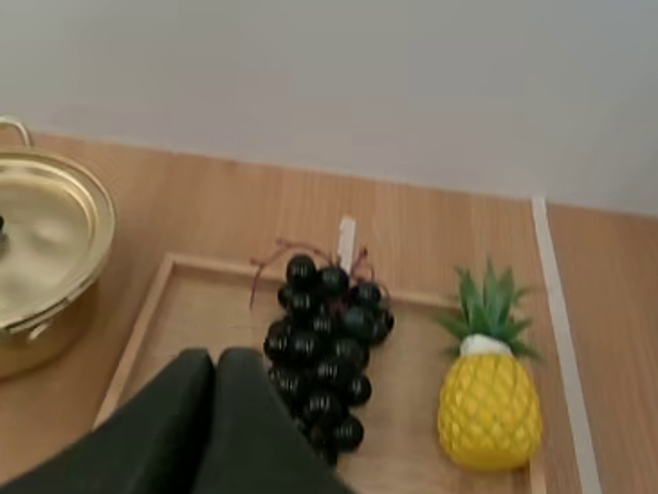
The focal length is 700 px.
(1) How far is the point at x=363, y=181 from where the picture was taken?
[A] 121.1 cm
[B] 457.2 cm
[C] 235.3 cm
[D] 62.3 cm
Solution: D
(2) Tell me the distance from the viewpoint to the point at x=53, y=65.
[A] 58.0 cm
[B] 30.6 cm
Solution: A
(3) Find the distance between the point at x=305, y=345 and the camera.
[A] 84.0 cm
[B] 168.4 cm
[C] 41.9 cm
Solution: C
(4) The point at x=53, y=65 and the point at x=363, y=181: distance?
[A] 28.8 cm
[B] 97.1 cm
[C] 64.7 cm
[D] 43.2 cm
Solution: A
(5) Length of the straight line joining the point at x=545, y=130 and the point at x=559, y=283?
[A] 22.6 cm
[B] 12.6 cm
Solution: B
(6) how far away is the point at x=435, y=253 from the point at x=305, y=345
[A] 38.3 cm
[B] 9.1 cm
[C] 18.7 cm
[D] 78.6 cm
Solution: C
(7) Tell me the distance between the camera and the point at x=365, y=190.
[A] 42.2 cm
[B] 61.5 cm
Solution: B
